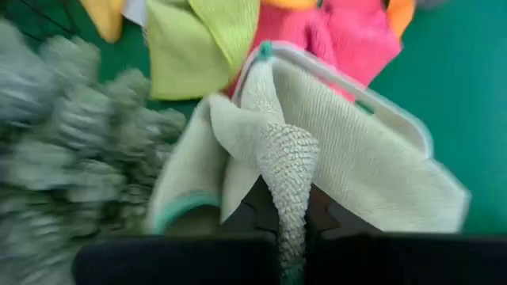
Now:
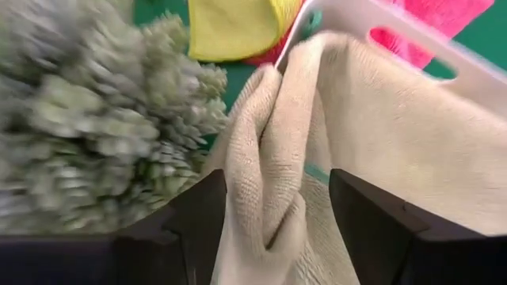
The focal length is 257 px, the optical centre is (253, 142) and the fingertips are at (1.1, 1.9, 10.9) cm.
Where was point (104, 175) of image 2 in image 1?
[75, 219]
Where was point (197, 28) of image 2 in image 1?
[158, 71]
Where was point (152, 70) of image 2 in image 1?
[116, 124]
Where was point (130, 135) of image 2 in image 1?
[98, 183]
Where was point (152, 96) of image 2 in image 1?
[117, 146]
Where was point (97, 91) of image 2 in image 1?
[68, 146]
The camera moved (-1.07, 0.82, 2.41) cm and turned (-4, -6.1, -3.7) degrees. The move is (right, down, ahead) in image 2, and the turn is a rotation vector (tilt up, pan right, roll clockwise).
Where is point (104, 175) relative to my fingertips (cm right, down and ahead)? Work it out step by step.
Same point in image 1: (75, 219)
Lens distortion: small
With the camera's turn undone = (75, 219) rotated by (4, 6.1, 3.7) degrees = (112, 186)
Disparity in y = 186 − 175 = 11 px
Pixels from centre = 186 − 142 = 44 px
Depth = (focal length × move down − pixels from centre × move ahead) / disparity = (257 × 0.82 − 44 × 2.41) / 11 = (210.74 − 106.04) / 11 = 104.7 / 11 = 9.5 cm
Right of the camera = (x − centre x) × depth / focal length = (104 − 253) × 9.5 / 257 = -5.5 cm
Down from the camera = (y − centre y) × depth / focal length = (175 − 142) × 9.5 / 257 = 1.2 cm
From the fingertips = (right, down, depth) − fingertips = (-5.5, 1.2, 9.5) − (1.1, 1.9, 10.9) = (-6.6, -0.7, -1.4) cm
Between the fingers? no
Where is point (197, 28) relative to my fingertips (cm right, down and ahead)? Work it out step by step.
Same point in image 1: (158, 71)
Lens distortion: small
With the camera's turn undone = (158, 71) rotated by (4, 6.1, 3.7) degrees = (192, 49)
Disparity in y = 49 − 28 = 21 px
Pixels from centre = 49 − 142 = -93 px
Depth = (focal length × move down − pixels from centre × move ahead) / disparity = (257 × 0.82 − (-93) × 2.41) / 21 = (210.74 − (-224.13)) / 21 = 434.87 / 21 = 20.7 cm
Right of the camera = (x − centre x) × depth / focal length = (197 − 253) × 20.7 / 257 = -4.5 cm
Down from the camera = (y − centre y) × depth / focal length = (28 − 142) × 20.7 / 257 = -9.2 cm
From the fingertips = (right, down, depth) − fingertips = (-4.5, -9.2, 20.7) − (1.1, 1.9, 10.9) = (-5.6, -11.1, 9.8) cm
Between the fingers? no
